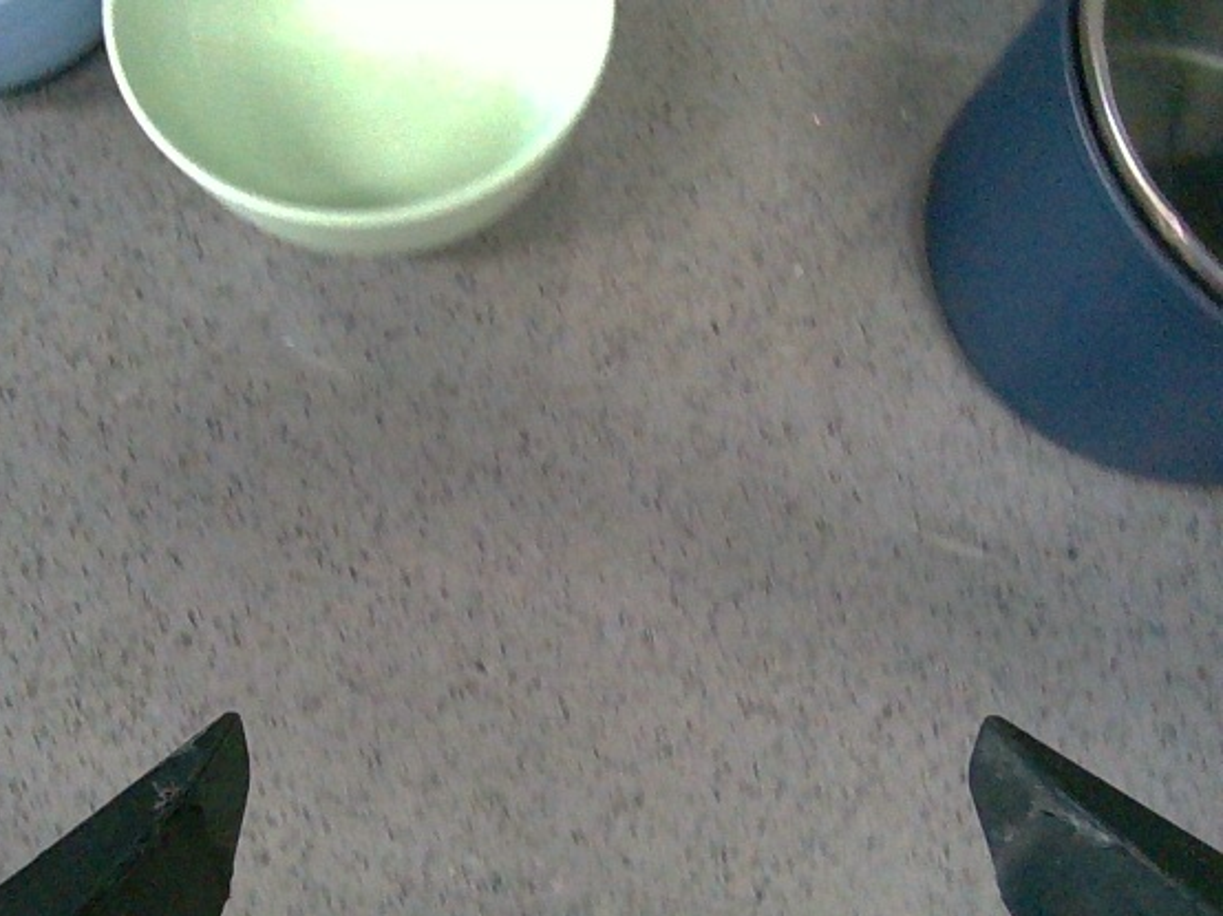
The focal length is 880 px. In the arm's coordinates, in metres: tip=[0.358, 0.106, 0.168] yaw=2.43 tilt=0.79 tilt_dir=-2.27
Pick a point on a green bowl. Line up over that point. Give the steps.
Green bowl: pixel (363, 126)
Going straight down, the gripper lands at: (544, 760)
Error right in the picture ≈ -0.062 m
Error up in the picture ≈ 0.199 m
Picture right, in the arm's axes = (cos(yaw), sin(yaw)) = (cos(2.43), sin(2.43)) = (-0.757, 0.653)
Picture up, in the arm's axes = (-sin(yaw), cos(yaw)) = (-0.653, -0.757)
Move = error right × picture right + error up × picture up = -0.062 × (-0.757, 0.653) + 0.199 × (-0.653, -0.757) = (-0.083, -0.191) m
Target = tip + move = (0.358, 0.106) + (-0.083, -0.191) = (0.275, -0.085) m
Length of the move = √((-0.083)² + (-0.191)²) = 0.208 m
Lined up already (within 0.02 m)? 0.208 ≥ 0.02, so no
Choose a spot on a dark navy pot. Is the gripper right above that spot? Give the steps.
Dark navy pot: pixel (1029, 303)
Going straight down, the gripper lands at: (544, 760)
Error right in the picture ≈ 0.129 m
Error up in the picture ≈ 0.122 m
Picture right, in the arm's axes = (cos(yaw), sin(yaw)) = (cos(2.43), sin(2.43)) = (-0.757, 0.653)
Picture up, in the arm's axes = (-sin(yaw), cos(yaw)) = (-0.653, -0.757)
Move = error right × picture right + error up × picture up = 0.129 × (-0.757, 0.653) + 0.122 × (-0.653, -0.757) = (-0.177, -0.008) m
Target = tip + move = (0.358, 0.106) + (-0.177, -0.008) = (0.181, 0.098) m
Length of the move = √((-0.177)² + (-0.008)²) = 0.177 m
Lined up (within 0.02 m)? 0.177 ≥ 0.02, so no
